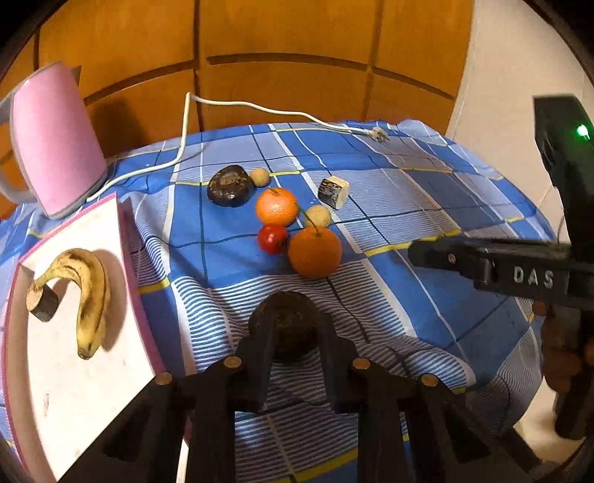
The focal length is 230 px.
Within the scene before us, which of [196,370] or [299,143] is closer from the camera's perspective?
[196,370]

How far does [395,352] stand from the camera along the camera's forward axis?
0.391 feet

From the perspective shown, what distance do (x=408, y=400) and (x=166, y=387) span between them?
0.082 metres

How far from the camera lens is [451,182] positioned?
33.4 cm

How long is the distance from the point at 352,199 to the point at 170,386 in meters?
0.253

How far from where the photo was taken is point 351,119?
0.475 meters

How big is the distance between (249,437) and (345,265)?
14.9 cm

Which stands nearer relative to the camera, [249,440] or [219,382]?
[219,382]

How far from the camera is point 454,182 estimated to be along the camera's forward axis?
0.337 m

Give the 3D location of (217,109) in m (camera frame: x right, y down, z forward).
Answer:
(-0.158, -0.304, 0.373)

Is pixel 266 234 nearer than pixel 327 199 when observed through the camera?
Yes

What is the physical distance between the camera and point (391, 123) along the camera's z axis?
0.509 meters

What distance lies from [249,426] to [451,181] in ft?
1.515

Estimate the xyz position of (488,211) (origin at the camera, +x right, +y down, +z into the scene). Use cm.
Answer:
(34.7, -8.6, 29.5)

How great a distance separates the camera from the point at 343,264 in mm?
190

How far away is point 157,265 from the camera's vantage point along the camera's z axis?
161 mm

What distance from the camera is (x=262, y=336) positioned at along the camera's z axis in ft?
0.314
